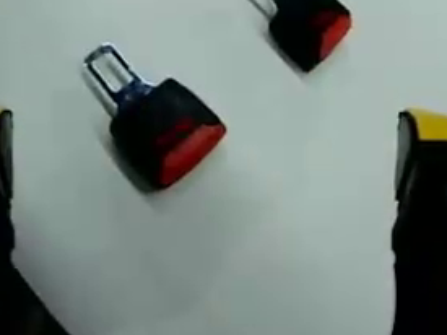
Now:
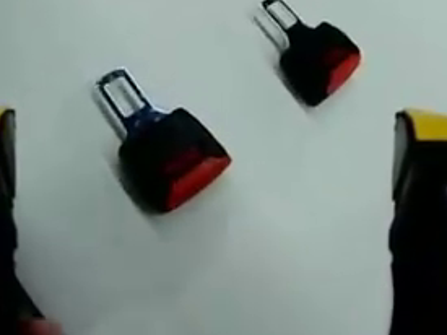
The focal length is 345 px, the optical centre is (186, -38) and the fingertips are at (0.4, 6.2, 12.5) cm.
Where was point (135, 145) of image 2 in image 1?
[126, 120]
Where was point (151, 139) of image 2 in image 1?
[142, 113]
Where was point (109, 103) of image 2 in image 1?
[98, 79]
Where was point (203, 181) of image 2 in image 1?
[199, 153]
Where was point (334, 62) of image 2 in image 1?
[323, 25]
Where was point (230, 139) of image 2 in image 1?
[222, 108]
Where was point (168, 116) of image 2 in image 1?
[157, 88]
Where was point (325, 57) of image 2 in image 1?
[315, 20]
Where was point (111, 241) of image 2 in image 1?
[109, 221]
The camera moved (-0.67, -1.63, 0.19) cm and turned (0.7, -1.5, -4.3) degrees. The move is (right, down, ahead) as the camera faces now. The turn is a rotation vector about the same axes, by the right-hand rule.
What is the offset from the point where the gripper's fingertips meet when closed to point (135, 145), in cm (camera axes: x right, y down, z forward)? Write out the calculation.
In image 1: (126, 120)
Lens distortion: too large to triangulate
Estimated depth ≈ 16.2 cm
Right of the camera ≈ -2.7 cm
Down from the camera ≈ 9.6 cm
Offset = (right, down, depth) - fingertips = (-2.7, 9.6, 16.2) - (0.4, 6.2, 12.5) = (-3.1, 3.4, 3.7) cm
Would the fingertips close on that exact spot? no
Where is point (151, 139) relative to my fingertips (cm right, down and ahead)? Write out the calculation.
In image 1: (142, 113)
Lens distortion: too large to triangulate
Estimated depth ≈ 16.3 cm
Right of the camera ≈ -1.8 cm
Down from the camera ≈ 9.2 cm
Offset = (right, down, depth) - fingertips = (-1.8, 9.2, 16.3) - (0.4, 6.2, 12.5) = (-2.2, 3.0, 3.8) cm
Would the fingertips close on that exact spot? no
